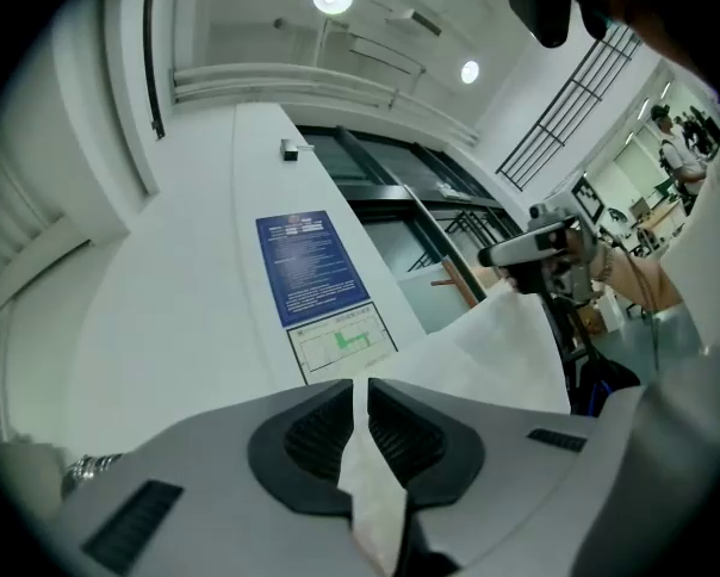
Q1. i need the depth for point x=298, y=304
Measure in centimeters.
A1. Roughly 53.8 cm.

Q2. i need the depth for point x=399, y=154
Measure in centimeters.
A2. Roughly 282.3 cm.

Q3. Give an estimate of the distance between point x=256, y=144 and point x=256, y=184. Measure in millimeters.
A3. Roughly 534 mm.

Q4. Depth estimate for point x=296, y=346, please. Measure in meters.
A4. Roughly 0.480 m.

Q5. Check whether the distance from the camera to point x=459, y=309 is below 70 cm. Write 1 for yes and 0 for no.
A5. 0

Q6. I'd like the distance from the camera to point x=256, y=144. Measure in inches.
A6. Roughly 36.7 in.

